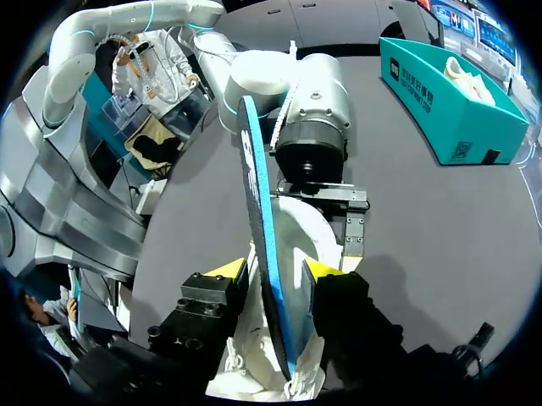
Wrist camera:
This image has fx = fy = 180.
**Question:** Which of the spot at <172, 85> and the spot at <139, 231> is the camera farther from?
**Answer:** the spot at <172, 85>

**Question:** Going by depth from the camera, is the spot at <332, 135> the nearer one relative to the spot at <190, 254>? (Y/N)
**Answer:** Y

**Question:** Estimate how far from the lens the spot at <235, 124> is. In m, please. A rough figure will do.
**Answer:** 0.32 m

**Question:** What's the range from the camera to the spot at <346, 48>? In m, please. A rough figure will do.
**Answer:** 1.60 m

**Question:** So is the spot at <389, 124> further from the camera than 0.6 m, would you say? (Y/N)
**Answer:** N

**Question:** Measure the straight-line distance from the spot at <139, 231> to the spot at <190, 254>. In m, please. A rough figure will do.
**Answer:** 0.53 m

